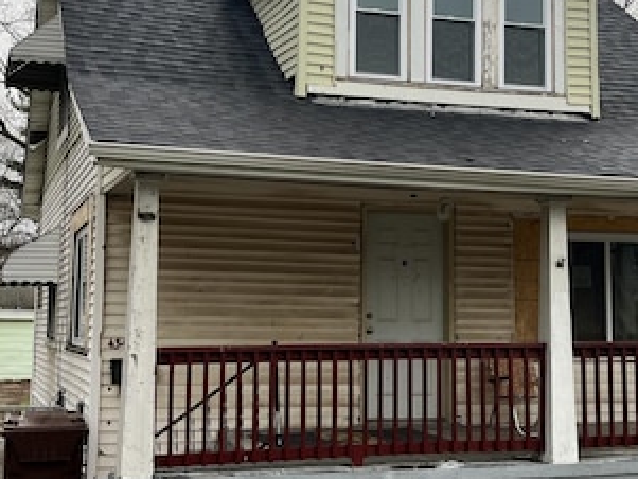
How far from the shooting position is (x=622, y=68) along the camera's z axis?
35.6 feet

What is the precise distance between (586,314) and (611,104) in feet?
7.09

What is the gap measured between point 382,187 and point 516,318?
8.73 ft

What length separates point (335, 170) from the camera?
6.97 metres

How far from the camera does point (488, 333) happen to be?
9.31 m

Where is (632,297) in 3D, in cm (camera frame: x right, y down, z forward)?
(320, 59, 1000)

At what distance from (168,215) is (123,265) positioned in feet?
1.87

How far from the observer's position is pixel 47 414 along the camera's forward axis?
8807mm

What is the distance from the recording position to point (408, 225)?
30.2ft

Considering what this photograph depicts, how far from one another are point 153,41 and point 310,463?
421 cm

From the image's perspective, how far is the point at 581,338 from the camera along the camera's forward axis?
9.85m

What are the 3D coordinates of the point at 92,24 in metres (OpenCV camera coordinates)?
(-2.11, -2.00, 9.01)

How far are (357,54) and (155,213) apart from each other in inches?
119

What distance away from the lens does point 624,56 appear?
36.6ft

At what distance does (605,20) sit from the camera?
38.9 ft

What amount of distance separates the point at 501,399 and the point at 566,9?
3.83m

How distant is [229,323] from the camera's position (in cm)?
844

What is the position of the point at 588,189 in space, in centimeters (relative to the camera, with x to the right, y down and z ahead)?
(209, -39, 759)

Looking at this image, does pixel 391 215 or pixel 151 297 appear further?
pixel 391 215

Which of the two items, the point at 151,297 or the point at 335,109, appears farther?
the point at 335,109
